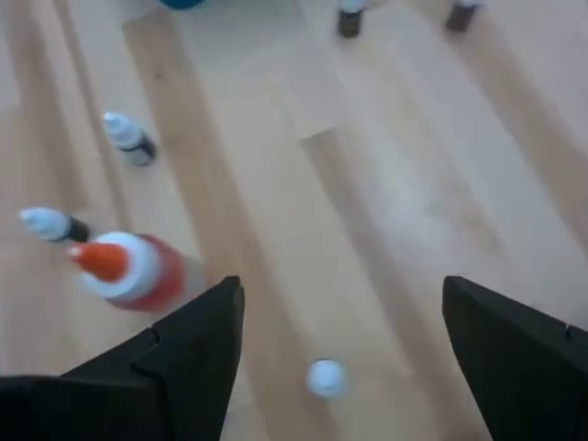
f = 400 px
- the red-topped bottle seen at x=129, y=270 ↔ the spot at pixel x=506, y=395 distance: 13 centimetres
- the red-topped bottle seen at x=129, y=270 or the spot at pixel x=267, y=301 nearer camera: the red-topped bottle seen at x=129, y=270
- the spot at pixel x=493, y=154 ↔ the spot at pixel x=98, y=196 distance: 27 centimetres
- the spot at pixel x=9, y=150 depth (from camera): 29 centimetres
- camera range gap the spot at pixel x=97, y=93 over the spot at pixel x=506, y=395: 22 centimetres
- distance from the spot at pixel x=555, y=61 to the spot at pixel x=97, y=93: 33 centimetres
